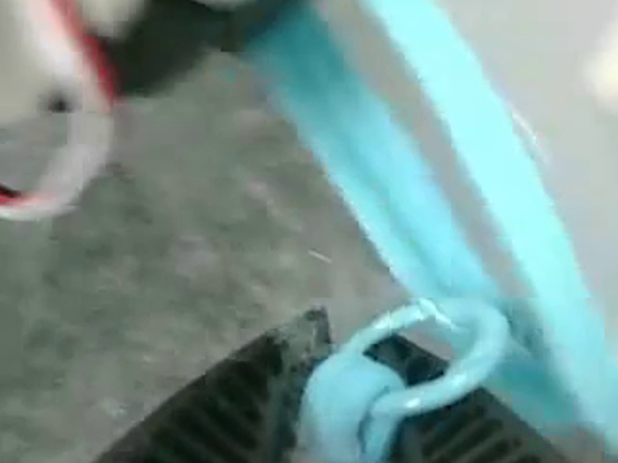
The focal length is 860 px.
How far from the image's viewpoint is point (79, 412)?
0.242 meters

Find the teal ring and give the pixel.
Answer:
(438, 341)

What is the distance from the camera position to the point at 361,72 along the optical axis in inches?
6.10

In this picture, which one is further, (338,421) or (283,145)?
(283,145)

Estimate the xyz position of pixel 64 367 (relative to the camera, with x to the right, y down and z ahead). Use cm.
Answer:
(-6.5, 3.6, 24.2)

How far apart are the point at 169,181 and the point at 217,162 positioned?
0.014m

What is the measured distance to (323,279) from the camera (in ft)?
0.812

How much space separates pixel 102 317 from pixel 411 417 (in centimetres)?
14.9

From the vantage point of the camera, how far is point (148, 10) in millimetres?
115

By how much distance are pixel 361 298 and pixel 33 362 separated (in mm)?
89

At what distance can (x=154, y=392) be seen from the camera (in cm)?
24.3

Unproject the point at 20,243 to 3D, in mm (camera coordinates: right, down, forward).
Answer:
(-77, 3, 244)

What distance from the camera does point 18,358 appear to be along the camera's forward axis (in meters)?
0.242

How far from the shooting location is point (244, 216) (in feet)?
0.812

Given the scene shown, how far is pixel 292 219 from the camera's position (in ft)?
0.815

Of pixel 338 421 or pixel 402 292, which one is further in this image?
pixel 402 292

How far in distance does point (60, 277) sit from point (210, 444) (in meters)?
0.152
